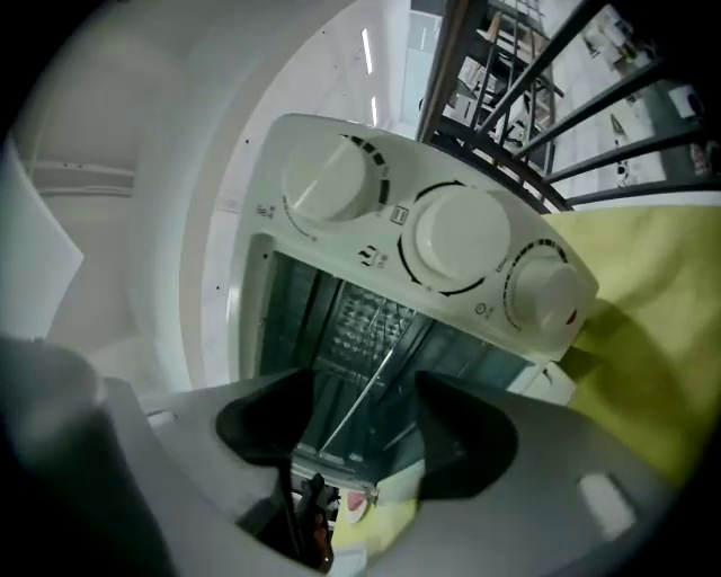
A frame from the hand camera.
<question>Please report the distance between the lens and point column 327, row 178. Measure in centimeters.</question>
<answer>6.1 cm.</answer>
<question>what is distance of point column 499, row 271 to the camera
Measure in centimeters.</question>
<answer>7.2 cm.</answer>
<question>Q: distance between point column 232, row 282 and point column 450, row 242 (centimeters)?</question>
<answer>12.5 cm.</answer>
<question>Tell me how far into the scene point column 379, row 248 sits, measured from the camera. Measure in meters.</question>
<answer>0.079 m.</answer>
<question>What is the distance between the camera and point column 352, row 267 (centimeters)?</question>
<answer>8.4 cm.</answer>
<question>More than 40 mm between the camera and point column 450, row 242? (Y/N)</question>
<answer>Y.</answer>
